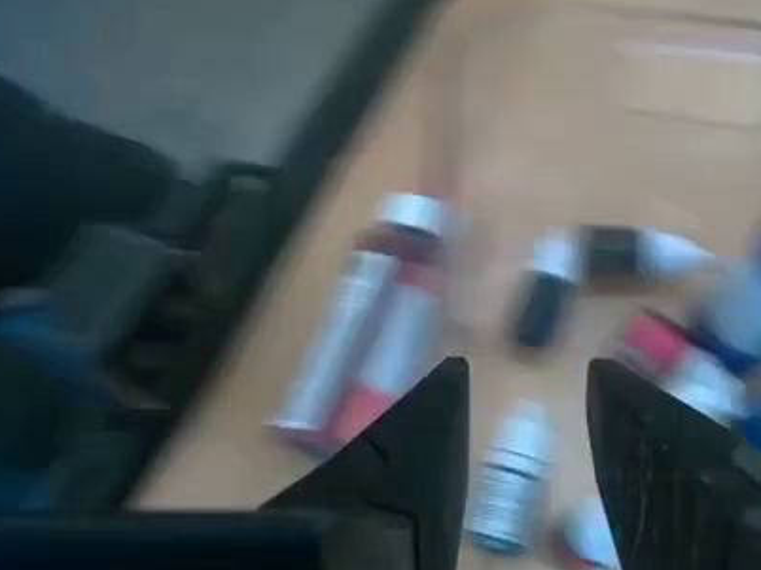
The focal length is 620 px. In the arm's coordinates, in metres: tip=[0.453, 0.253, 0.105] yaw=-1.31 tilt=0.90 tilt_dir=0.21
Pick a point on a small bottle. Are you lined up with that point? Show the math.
Small bottle: pixel (513, 481)
Spot straight below the gripper: (485, 511)
Gap right in the image ≈ 0.009 m
Gap up in the image ≈ 0.010 m
Image right, in the arm's axes = (cos(yaw), sin(yaw)) = (cos(-1.31), sin(-1.31)) = (0.258, -0.966)
Image up, in the arm's axes = (-sin(yaw), cos(yaw)) = (0.966, 0.258)
Move = gap right × image right + gap up × image up = 0.009 × (0.258, -0.966) + 0.010 × (0.966, 0.258) = (0.012, -0.006) m
New position = tip + move = (0.453, 0.253) + (0.012, -0.006) = (0.465, 0.247) m
Length of the move = √(0.012² + (-0.006)²) = 0.013 m
Lined up (within 0.02 m)? 0.013 < 0.02, so yes
